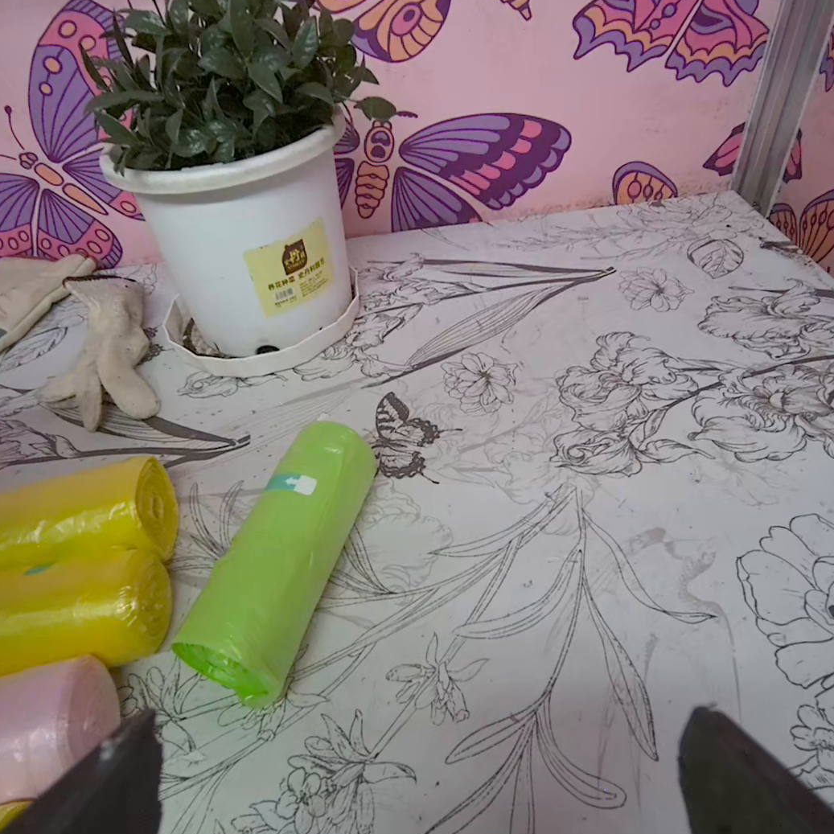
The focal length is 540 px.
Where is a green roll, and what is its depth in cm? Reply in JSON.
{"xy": [239, 636], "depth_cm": 22.4}
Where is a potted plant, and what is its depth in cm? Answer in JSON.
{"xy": [228, 76], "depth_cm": 30.3}
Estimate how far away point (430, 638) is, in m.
0.263
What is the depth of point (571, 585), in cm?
27.4
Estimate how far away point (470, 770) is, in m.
0.222
